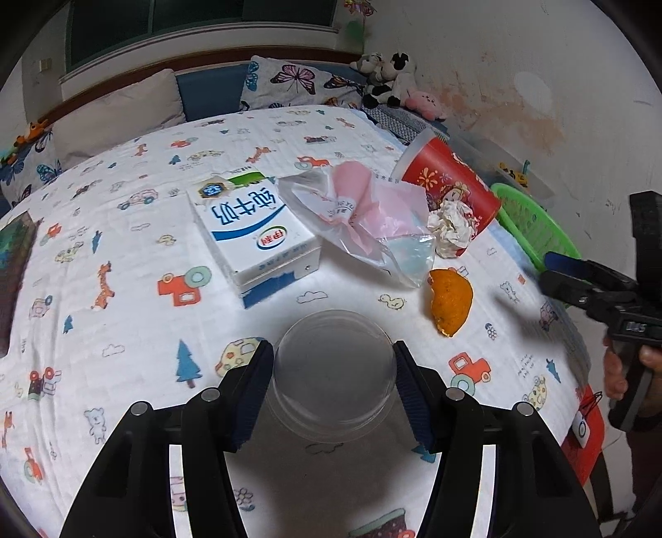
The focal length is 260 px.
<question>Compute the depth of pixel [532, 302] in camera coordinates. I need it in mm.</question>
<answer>Its depth is about 220 mm.</answer>
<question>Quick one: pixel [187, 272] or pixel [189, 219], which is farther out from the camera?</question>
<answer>My answer is pixel [189, 219].</answer>
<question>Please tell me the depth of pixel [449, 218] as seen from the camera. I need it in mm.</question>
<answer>Somewhere near 196 mm.</answer>
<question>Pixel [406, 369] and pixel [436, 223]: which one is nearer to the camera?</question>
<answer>Pixel [406, 369], I think.</answer>
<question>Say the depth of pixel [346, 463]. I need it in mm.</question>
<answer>I'd estimate 119 mm.</answer>
